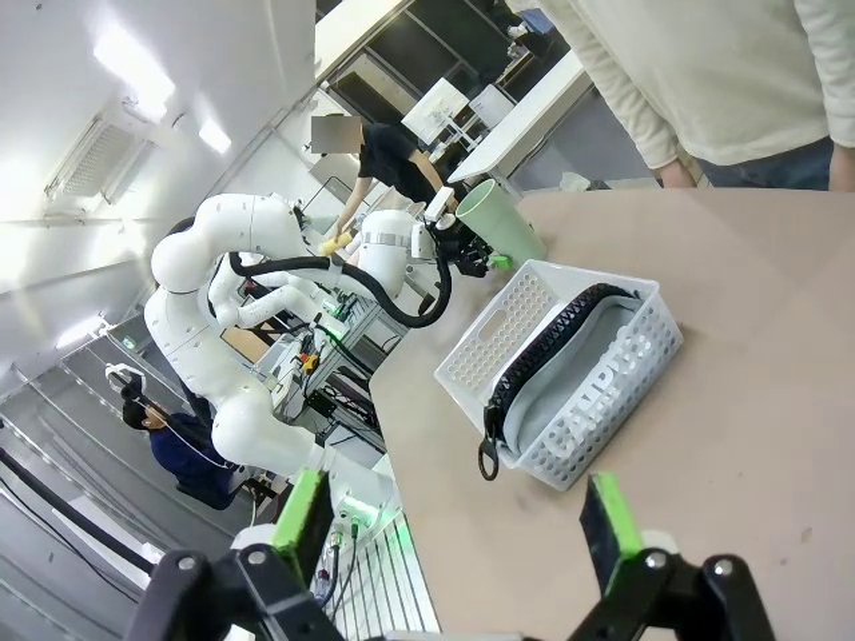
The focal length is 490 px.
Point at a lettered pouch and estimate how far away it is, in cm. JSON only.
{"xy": [567, 358], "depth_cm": 44.0}
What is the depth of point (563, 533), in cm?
40.0
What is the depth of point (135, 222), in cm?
361.0
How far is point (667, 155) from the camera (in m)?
0.654
